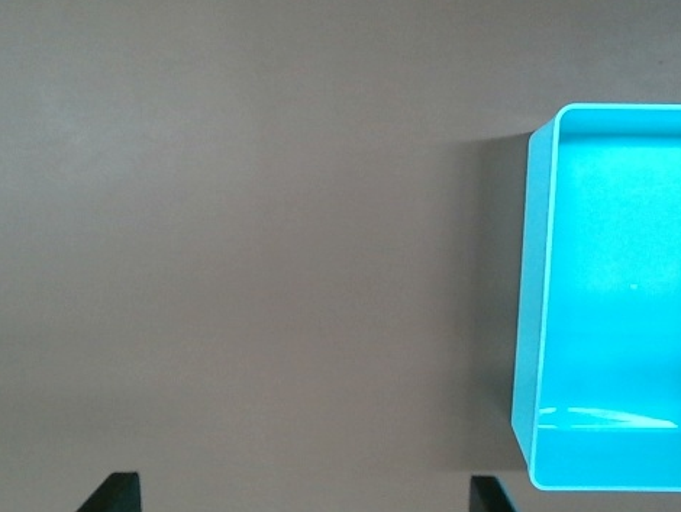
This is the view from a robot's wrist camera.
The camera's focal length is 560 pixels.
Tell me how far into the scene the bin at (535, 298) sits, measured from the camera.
Its depth is about 49.1 centimeters.
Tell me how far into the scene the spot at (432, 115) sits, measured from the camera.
Its depth is about 54.2 centimeters.
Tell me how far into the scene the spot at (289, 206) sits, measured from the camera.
Its depth is about 55.5 centimeters.
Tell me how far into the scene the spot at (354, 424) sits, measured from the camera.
Its depth is about 57.4 centimeters.
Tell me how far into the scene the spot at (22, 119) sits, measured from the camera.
Its depth is about 55.7 centimeters.
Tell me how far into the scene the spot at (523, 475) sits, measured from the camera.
Its depth is about 57.2 centimeters.
